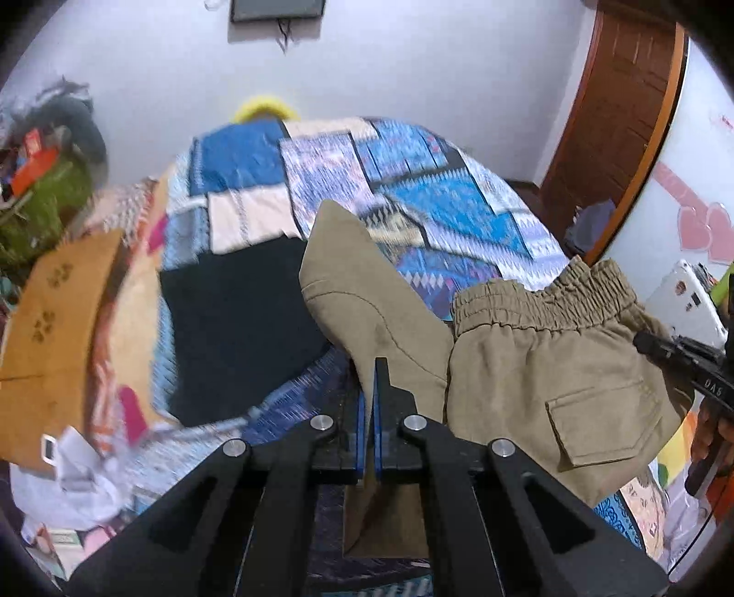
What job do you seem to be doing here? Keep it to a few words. Handling or folding clothes
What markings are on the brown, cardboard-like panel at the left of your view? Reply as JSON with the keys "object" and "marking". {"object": "brown panel", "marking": "dark paw prints"}
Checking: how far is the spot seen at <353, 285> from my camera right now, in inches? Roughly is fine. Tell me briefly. That's 5 inches.
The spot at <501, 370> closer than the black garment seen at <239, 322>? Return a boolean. true
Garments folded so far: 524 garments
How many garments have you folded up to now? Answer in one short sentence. I have folded 524 garments so far.
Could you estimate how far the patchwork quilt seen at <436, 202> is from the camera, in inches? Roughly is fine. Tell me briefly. It's roughly 21 inches from the lens.
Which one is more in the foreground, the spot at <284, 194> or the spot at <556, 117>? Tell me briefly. The spot at <284, 194>, by the look of it.
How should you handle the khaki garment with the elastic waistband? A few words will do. Grip gently, avoid stretching the elastic
